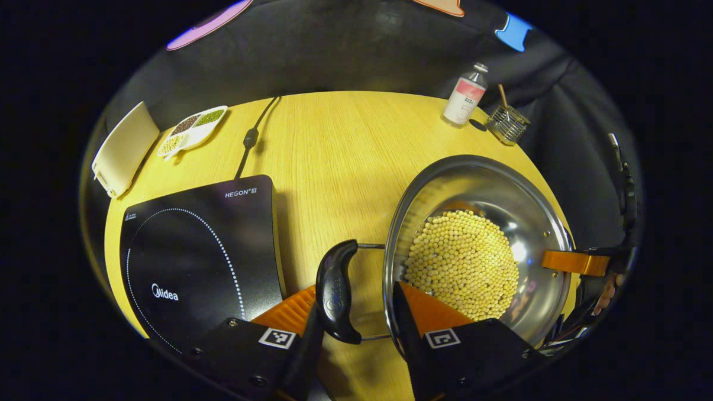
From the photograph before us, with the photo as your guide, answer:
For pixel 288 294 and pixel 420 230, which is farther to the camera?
pixel 420 230

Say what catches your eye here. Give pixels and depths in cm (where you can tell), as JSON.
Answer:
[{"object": "wooden table", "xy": [336, 150], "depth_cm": 25.7}, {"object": "white board", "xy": [125, 146]}, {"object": "steel pot", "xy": [456, 186], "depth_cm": 17.9}, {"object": "bottle", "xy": [467, 93], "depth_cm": 25.9}, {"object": "black induction cooktop", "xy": [202, 250], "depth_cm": 11.4}, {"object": "wire basket", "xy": [507, 123]}]

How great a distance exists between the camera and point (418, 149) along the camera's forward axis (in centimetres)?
27.9

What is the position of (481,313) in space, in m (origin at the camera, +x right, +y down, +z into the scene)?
(0.139, 0.141, 0.138)

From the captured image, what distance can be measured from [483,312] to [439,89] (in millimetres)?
588

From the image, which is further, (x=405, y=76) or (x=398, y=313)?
(x=405, y=76)

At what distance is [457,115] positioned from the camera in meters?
0.313

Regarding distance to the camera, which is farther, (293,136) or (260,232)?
(293,136)

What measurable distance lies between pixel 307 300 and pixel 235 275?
0.197 ft

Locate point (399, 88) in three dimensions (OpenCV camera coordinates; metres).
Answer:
(0.111, -0.340, 0.412)

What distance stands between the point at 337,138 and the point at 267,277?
23.5 cm

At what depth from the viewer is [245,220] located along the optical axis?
0.134m

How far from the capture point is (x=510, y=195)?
17.0 cm

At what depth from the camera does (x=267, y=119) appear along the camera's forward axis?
296mm

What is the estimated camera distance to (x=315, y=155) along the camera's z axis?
9.77 inches

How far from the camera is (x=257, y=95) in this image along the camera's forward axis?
1.101 ft

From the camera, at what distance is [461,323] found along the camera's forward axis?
2.74 inches

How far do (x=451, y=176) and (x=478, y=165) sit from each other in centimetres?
3.3
